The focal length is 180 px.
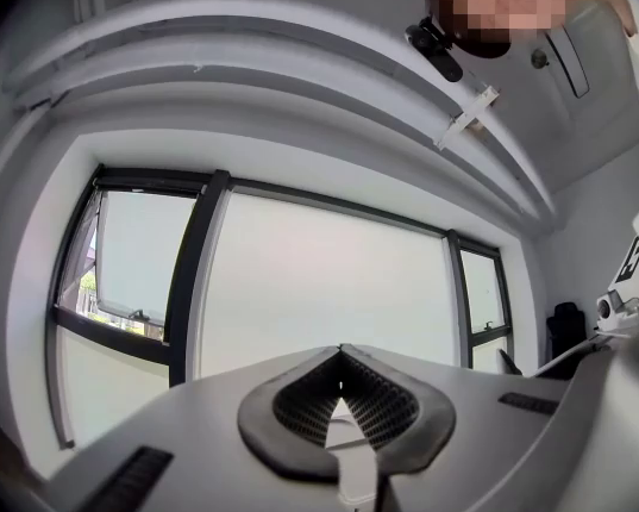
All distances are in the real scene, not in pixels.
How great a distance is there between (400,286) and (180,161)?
1427mm

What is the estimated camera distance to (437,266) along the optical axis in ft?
3.787

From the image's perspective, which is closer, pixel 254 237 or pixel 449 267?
pixel 254 237

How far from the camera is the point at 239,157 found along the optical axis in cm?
77.3

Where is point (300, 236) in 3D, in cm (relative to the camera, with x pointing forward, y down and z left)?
(95.0, -10.4, 10.1)

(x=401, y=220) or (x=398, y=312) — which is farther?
(x=401, y=220)

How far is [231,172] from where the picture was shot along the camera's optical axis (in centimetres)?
86.9

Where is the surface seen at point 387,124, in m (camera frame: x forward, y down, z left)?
(0.762, -0.679, -0.333)

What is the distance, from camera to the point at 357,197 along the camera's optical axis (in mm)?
1007

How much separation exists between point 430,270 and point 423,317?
1.117ft

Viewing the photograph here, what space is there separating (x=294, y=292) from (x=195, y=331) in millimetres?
476

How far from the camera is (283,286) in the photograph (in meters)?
0.843

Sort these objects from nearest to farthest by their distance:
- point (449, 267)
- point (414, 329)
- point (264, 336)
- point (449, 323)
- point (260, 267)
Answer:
point (264, 336)
point (260, 267)
point (414, 329)
point (449, 323)
point (449, 267)

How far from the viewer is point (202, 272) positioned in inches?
29.06

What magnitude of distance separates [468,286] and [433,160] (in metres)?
0.999

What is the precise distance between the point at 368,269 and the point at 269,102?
1.018 metres

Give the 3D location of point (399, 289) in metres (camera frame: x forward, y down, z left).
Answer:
(1.002, 0.205, -0.477)

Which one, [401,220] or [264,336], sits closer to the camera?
[264,336]

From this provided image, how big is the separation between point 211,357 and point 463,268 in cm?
166.4

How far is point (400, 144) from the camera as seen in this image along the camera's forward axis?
86.8 centimetres

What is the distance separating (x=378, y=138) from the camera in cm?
86.3

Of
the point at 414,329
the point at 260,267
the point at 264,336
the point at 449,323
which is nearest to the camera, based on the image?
the point at 264,336

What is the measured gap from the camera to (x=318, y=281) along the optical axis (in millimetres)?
893
